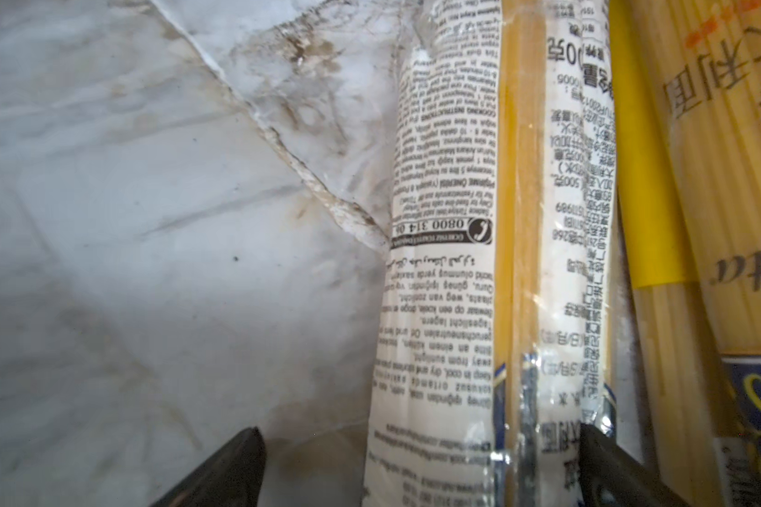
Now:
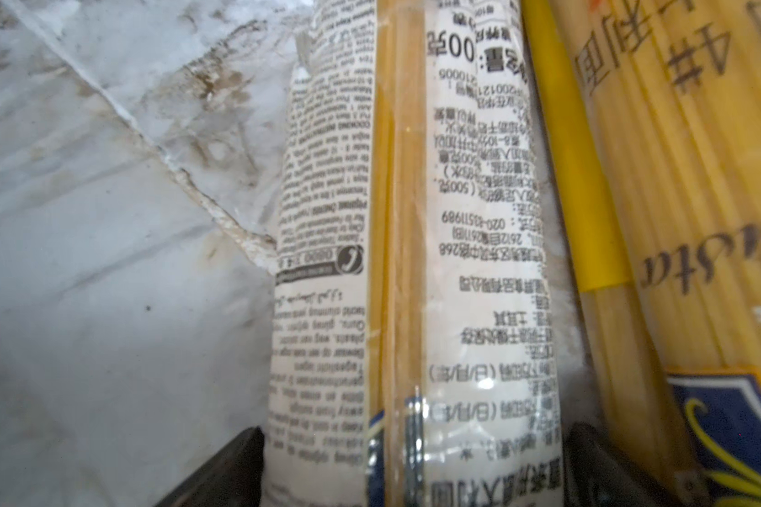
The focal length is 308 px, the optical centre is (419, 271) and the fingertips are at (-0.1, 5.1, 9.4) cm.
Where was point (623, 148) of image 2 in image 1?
[708, 168]
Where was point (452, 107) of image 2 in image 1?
[568, 110]
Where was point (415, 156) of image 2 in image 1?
[535, 150]
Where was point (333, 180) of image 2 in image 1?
[463, 158]
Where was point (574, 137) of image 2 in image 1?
[643, 153]
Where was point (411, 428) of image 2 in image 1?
[528, 379]
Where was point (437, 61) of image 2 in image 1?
[556, 66]
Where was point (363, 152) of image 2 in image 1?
[490, 138]
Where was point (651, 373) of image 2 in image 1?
[701, 357]
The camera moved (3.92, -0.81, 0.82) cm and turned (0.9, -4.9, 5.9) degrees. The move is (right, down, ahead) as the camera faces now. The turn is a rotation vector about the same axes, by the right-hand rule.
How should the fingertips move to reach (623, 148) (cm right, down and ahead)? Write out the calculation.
Match in image 1: (708, 168)
Lens distortion: small
Without the rotation = (708, 168) rotated by (-0.9, 4.9, -5.9) degrees = (746, 132)
Disparity in x = 746 - 623 = 123 px
Pixels from centre = 746 - 419 = 327 px
Depth = (focal length * move right - pixels from centre * move ahead) / disparity = (308 * 3.92 - 327 * 0.82) / 123 = (1207.36 - 268.14) / 123 = 939.22 / 123 = 7.6 cm
Right of the camera: about 5.1 cm
Down from the camera: about -2.9 cm
Offset = (right, down, depth) - fingertips = (5.1, -2.9, 7.6) - (-0.1, 5.1, 9.4) = (5.2, -8.0, -1.8) cm
If I closed now, would that point be between the fingertips? no
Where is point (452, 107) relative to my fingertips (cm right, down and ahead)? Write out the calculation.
Match in image 1: (568, 110)
Lens distortion: small
Without the rotation = (568, 110) rotated by (-0.9, 4.9, -5.9) degrees = (582, 93)
Disparity in x = 582 - 452 = 130 px
Pixels from centre = 582 - 419 = 163 px
Depth = (focal length * move right - pixels from centre * move ahead) / disparity = (308 * 3.92 - 163 * 0.82) / 130 = (1207.36 - 133.66) / 130 = 1073.7 / 130 = 8.3 cm
Right of the camera: about 0.9 cm
Down from the camera: about -4.2 cm
Offset = (right, down, depth) - fingertips = (0.9, -4.2, 8.3) - (-0.1, 5.1, 9.4) = (1.0, -9.3, -1.1) cm
If I closed now, would that point be between the fingertips? no
